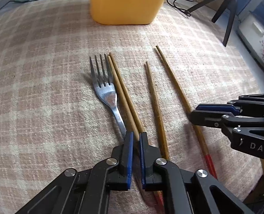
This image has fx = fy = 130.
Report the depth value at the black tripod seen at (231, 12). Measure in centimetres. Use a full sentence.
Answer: The range from the camera to the black tripod seen at (231, 12) is 20.8 cm.
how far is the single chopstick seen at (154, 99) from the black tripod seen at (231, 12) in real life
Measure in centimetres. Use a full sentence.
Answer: In the real scene, the black tripod seen at (231, 12) and the single chopstick seen at (154, 99) are separated by 33.7 cm, point to point.
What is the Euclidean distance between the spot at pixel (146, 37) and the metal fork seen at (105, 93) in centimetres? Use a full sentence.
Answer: A string stretched from the spot at pixel (146, 37) to the metal fork seen at (105, 93) would measure 12.4 cm.
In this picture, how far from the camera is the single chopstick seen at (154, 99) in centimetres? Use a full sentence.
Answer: The distance from the camera to the single chopstick seen at (154, 99) comes out to 15.9 cm.
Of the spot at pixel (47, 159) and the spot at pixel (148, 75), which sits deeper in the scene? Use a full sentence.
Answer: Of the spot at pixel (47, 159) and the spot at pixel (148, 75), the camera is farther from the spot at pixel (148, 75).
